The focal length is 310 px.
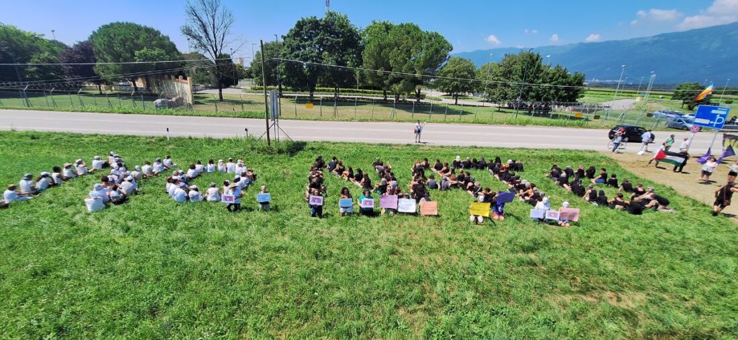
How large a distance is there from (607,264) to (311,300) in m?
8.40

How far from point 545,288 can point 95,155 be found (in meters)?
24.6

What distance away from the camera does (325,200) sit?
42.8 ft

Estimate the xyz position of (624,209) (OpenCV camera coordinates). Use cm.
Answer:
(1067, 165, 1288)

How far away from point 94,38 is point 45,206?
7284cm

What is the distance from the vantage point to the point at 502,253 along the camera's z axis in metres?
9.29

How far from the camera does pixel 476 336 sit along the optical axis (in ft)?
20.7

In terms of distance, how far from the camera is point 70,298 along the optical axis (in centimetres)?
663

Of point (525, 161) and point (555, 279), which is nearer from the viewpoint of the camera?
point (555, 279)

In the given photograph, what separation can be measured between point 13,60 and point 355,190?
7485cm

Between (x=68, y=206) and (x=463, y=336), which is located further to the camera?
(x=68, y=206)

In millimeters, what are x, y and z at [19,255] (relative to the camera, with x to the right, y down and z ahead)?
(-8896, 2167, 7836)

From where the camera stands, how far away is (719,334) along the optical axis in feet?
21.1

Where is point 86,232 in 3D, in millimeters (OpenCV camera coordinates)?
(-8432, 1865, 9211)

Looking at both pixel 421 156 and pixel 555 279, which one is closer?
pixel 555 279

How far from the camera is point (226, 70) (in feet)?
204

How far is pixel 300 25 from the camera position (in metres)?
61.8

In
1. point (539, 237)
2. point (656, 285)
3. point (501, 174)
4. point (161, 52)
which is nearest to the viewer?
point (656, 285)

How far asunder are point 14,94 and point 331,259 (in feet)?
214

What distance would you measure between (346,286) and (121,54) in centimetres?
7375

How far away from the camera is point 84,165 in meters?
15.3

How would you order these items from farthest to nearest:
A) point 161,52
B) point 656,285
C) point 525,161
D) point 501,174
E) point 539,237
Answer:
1. point 161,52
2. point 525,161
3. point 501,174
4. point 539,237
5. point 656,285

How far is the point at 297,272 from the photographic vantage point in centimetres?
792
